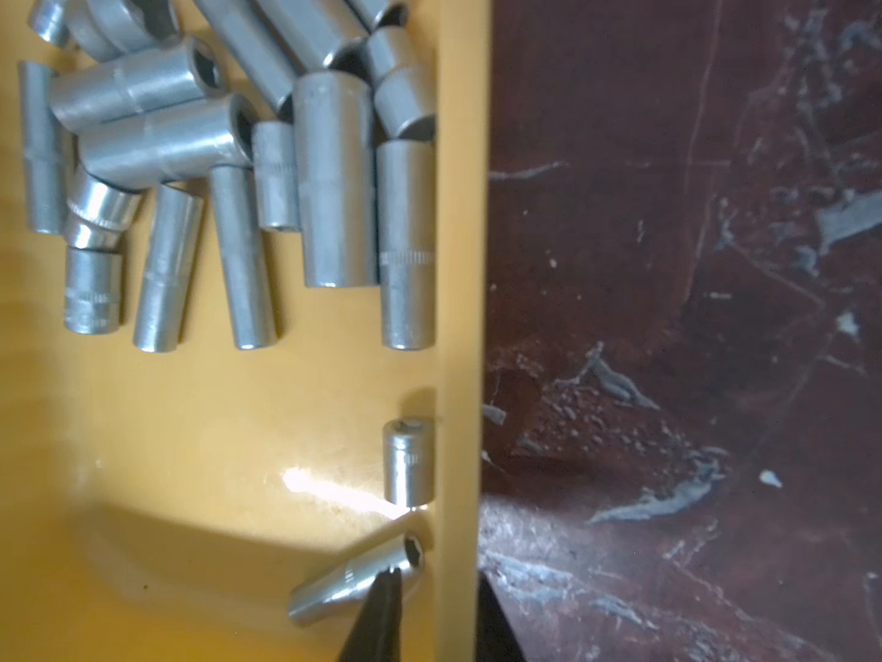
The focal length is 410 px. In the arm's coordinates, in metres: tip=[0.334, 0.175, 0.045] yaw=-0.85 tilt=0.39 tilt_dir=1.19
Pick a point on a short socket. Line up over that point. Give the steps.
Short socket: at (408, 464)
Where the gripper would land: (451, 522)
Error right in the picture: about -0.010 m
Error up in the picture: about 0.022 m
Picture right, in the arm's axes = (cos(yaw), sin(yaw)) = (cos(-0.85), sin(-0.85)) = (0.660, -0.751)
Picture up, in the arm's axes = (-sin(yaw), cos(yaw)) = (0.751, 0.660)
Move = error right * picture right + error up * picture up = -0.010 * (0.660, -0.751) + 0.022 * (0.751, 0.660) = (0.010, 0.022) m
Target = tip + move = (0.334, 0.175) + (0.010, 0.022) = (0.344, 0.197) m
Length of the move = sqrt(0.010^2 + 0.022^2) = 0.024 m
Already lined up (within 0.02 m)? 0.024 >= 0.02, so no
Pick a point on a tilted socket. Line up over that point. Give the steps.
Tilted socket: at (328, 596)
Where the gripper would land: (451, 522)
Error right in the picture: about -0.038 m
Error up in the picture: about -0.022 m
Picture right, in the arm's axes = (cos(yaw), sin(yaw)) = (cos(-0.85), sin(-0.85)) = (0.660, -0.751)
Picture up, in the arm's axes = (-sin(yaw), cos(yaw)) = (0.751, 0.660)
Move = error right * picture right + error up * picture up = -0.038 * (0.660, -0.751) + (-0.022) * (0.751, 0.660) = (-0.042, 0.014) m
Target = tip + move = (0.334, 0.175) + (-0.042, 0.014) = (0.292, 0.189) m
Length of the move = sqrt((-0.042)^2 + 0.014^2) = 0.044 m
Already lined up (within 0.02 m)? 0.044 >= 0.02, so no
